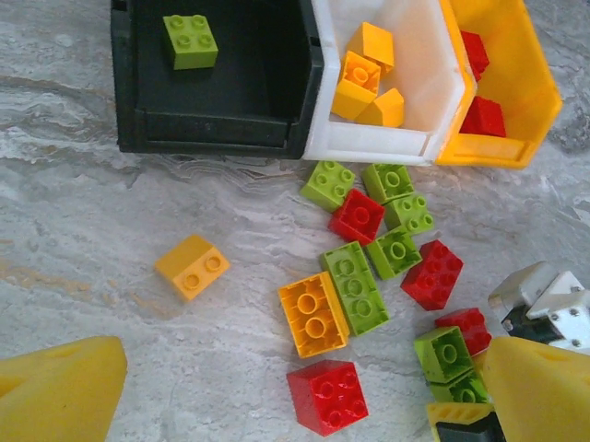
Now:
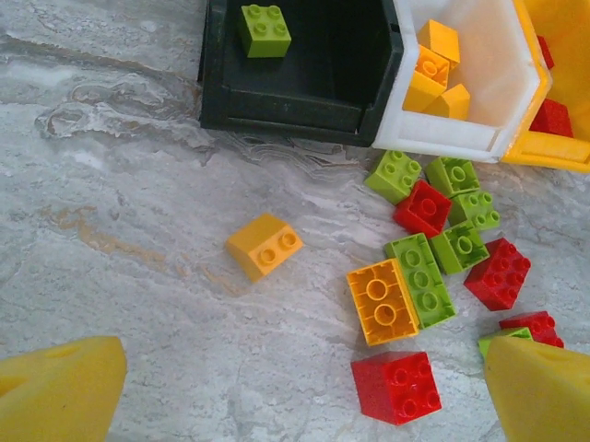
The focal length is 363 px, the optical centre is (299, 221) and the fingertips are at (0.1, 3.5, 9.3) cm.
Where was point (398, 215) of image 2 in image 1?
[333, 225]
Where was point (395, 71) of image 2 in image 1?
[317, 85]
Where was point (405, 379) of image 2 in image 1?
[331, 392]
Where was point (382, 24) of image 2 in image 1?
[302, 37]
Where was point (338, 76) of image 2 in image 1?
[270, 85]
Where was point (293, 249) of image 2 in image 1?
[220, 270]
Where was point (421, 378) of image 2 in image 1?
[347, 389]
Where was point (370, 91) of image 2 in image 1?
[297, 103]
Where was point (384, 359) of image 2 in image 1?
[317, 370]
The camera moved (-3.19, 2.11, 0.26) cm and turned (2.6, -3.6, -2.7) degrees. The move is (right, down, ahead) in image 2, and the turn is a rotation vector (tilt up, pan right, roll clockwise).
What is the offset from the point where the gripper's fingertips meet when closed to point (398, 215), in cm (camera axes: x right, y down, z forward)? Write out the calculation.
Match in image 1: (333, 225)
Lens distortion: small
Without the rotation = (333, 225) rotated by (-2.6, 3.6, 2.7) degrees = (356, 244)
Disparity in x = 356 - 398 = -42 px
Pixels from centre = 356 - 299 = 57 px
Depth = (focal length * move right - pixels from centre * move ahead) / disparity = (363 * (-3.19) - 57 * 0.26) / (-42) = (-1157.97 - 14.82) / (-42) = -1172.79 / (-42) = 27.9 cm
Right of the camera = (x - centre x) * depth / focal length = (398 - 299) * 27.9 / 363 = 7.6 cm
Down from the camera = (y - centre y) * depth / focal length = (215 - 221) * 27.9 / 363 = -0.5 cm
Offset = (right, down, depth) - fingertips = (7.6, -0.5, 27.9) - (0.1, 3.5, 9.3) = (7.5, -4.0, 18.6) cm
Would closing now pinch that exact spot? no
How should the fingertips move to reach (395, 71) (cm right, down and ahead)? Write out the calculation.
Match in image 1: (317, 85)
Lens distortion: small
Without the rotation = (317, 85) rotated by (-2.6, 3.6, 2.7) degrees = (345, 104)
Disparity in x = 345 - 395 = -50 px
Pixels from centre = 345 - 299 = 46 px
Depth = (focal length * move right - pixels from centre * move ahead) / disparity = (363 * (-3.19) - 46 * 0.26) / (-50) = (-1157.97 - 11.96) / (-50) = -1169.93 / (-50) = 23.4 cm
Right of the camera = (x - centre x) * depth / focal length = (395 - 299) * 23.4 / 363 = 6.2 cm
Down from the camera = (y - centre y) * depth / focal length = (71 - 221) * 23.4 / 363 = -9.7 cm
Offset = (right, down, depth) - fingertips = (6.2, -9.7, 23.4) - (0.1, 3.5, 9.3) = (6.1, -13.2, 14.1) cm
Would closing now pinch that exact spot? no
